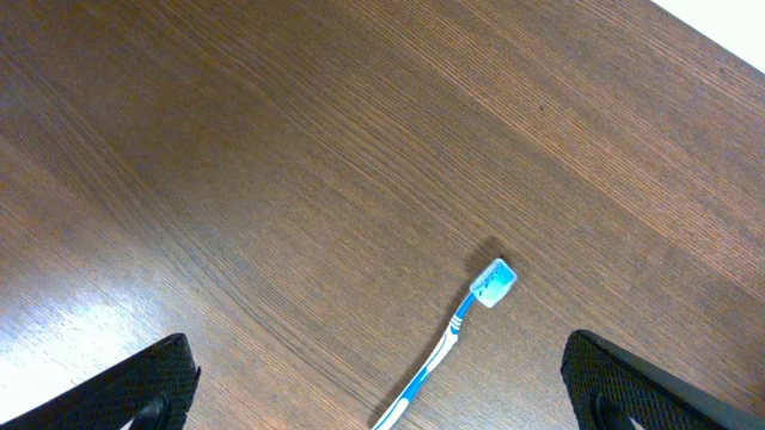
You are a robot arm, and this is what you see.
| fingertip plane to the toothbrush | 19 centimeters. |
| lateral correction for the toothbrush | Right. |
